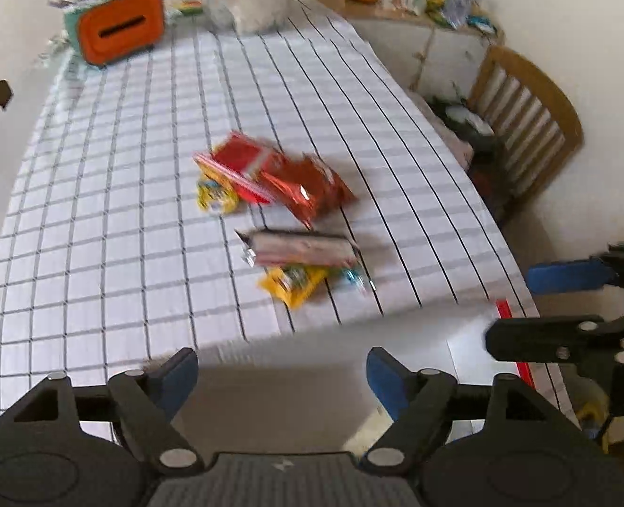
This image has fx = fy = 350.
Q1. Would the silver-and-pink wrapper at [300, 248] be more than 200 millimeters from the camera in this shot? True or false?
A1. True

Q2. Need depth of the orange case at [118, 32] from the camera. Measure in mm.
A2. About 521 millimeters

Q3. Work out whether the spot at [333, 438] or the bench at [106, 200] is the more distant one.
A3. The bench at [106, 200]

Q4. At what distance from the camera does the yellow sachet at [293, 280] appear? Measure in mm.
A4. About 343 millimeters

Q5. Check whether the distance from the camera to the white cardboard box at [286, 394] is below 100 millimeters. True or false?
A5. False

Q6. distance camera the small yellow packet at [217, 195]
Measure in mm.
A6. About 402 millimeters

